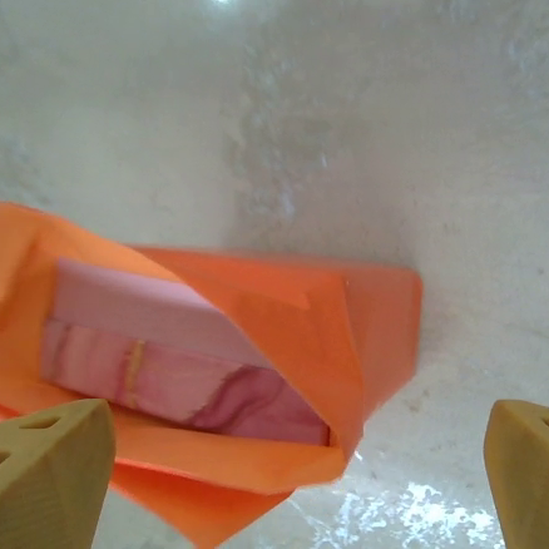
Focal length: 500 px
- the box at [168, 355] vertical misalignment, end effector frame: Down 2.5 inches.
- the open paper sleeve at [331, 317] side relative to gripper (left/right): Right.
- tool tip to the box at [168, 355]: 5.0 inches.
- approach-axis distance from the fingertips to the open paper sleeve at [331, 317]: 2.7 inches.
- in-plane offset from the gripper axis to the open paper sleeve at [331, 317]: Right 0.4 inches and down 1.0 inches.
